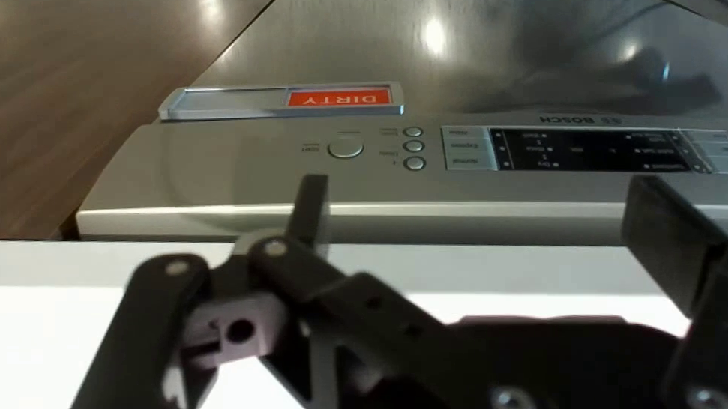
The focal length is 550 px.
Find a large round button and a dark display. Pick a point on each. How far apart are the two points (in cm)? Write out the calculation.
Large round button: pixel (346, 147), depth: about 33.4 cm
Dark display: pixel (555, 149), depth: about 32.9 cm
Gap in the image plane: about 12.6 cm
Depth gap = 33.4 - 32.9 = 0.5 cm
Total distance = sqrt(gap in the image plane^2 + depth gap^2) = sqrt(12.6^2 + 0.5^2) = 12.6 cm
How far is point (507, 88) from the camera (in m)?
0.443
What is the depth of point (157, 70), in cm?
53.5
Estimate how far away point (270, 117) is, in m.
0.392
